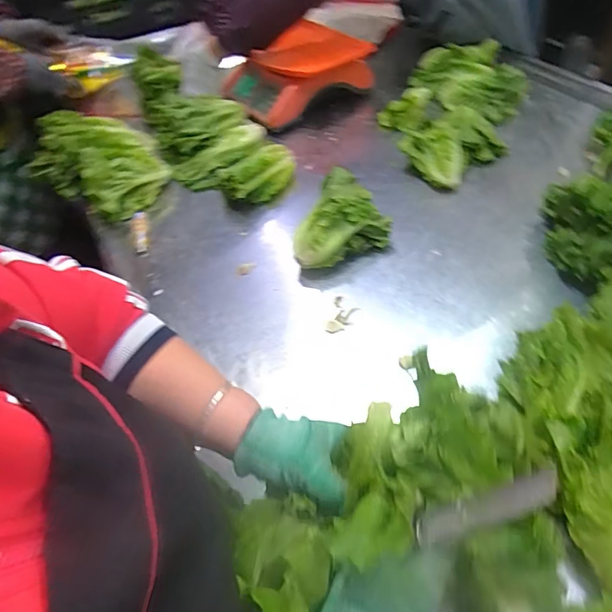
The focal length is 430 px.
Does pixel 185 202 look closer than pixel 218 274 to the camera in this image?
No

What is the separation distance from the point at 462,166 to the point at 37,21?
1.067 m

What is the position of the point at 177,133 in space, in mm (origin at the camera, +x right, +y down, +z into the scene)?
(-257, -351, 856)

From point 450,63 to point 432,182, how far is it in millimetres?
410

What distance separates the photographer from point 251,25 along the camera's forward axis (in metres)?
1.070

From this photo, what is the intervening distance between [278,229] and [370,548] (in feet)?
1.779

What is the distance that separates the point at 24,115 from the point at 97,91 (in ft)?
0.616

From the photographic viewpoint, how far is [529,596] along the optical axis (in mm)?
306

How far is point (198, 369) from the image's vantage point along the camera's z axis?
0.389 m

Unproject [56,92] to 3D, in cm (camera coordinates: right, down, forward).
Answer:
(-59.4, -51.3, 102.5)

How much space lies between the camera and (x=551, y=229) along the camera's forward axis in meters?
0.645

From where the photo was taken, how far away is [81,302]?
0.339 metres

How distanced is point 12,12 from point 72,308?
1.174 meters

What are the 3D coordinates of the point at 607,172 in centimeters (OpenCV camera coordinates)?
(57.8, -25.5, 75.3)

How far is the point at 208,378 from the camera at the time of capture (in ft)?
1.269

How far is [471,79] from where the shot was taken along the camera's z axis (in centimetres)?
91.9

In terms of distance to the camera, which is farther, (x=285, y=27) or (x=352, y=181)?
(x=285, y=27)

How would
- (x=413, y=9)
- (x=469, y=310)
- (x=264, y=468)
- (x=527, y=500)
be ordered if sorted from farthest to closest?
(x=413, y=9), (x=469, y=310), (x=264, y=468), (x=527, y=500)

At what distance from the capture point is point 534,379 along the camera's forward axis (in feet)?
1.423

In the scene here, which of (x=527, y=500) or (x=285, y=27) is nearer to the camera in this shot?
(x=527, y=500)

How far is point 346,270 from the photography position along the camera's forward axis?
0.660 metres

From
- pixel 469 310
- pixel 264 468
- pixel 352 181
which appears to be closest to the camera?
pixel 264 468

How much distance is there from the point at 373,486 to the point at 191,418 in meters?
0.154
